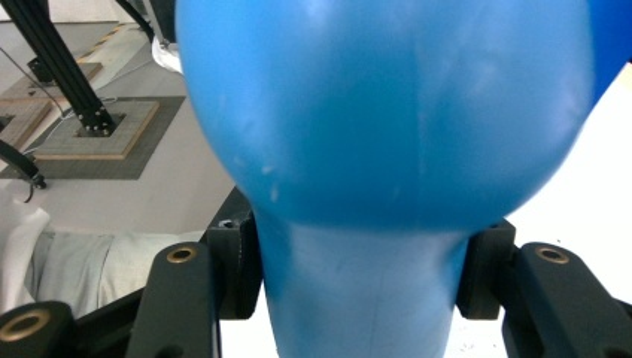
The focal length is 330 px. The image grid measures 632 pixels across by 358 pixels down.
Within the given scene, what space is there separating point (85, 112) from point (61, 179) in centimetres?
30.1

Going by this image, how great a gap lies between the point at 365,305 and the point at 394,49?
0.050 metres

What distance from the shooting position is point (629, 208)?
295mm

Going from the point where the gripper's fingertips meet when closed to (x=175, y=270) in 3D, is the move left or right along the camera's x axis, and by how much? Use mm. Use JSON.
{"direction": "left", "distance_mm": 37}

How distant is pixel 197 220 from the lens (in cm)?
109.7

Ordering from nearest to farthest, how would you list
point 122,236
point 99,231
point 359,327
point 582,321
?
point 582,321 → point 359,327 → point 122,236 → point 99,231

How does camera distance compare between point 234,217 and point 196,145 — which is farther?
point 196,145

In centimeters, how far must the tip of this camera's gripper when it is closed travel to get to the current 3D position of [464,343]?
18.2

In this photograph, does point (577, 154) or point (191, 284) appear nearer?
point (191, 284)

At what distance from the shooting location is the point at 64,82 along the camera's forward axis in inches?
49.63

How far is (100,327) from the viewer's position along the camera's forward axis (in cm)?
6.3

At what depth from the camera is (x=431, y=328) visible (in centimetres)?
7.7

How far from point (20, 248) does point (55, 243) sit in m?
0.042

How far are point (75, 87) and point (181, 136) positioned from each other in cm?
43.4

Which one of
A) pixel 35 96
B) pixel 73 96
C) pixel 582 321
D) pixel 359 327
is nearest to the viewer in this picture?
pixel 582 321

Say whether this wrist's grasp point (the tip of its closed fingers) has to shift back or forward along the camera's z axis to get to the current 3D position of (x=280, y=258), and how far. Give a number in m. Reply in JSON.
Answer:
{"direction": "back", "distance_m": 0.045}

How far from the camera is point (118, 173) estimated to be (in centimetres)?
127.3

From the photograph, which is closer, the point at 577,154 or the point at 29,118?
the point at 577,154

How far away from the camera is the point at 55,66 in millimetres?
1215

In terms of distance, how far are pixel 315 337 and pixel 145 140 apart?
1537mm

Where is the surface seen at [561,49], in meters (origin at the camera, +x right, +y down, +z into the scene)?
(0.032, -0.017, 0.042)

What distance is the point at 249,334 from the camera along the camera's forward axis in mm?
236

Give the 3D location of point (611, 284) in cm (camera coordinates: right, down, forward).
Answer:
(22.7, 8.1, 24.7)

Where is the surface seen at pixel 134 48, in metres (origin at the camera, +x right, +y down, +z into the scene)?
(-1.162, -0.836, 2.068)

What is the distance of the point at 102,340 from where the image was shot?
6.1cm

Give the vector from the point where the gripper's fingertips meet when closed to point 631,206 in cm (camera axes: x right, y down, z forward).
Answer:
(28.1, 1.9, 18.4)

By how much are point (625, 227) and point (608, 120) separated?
0.172 meters
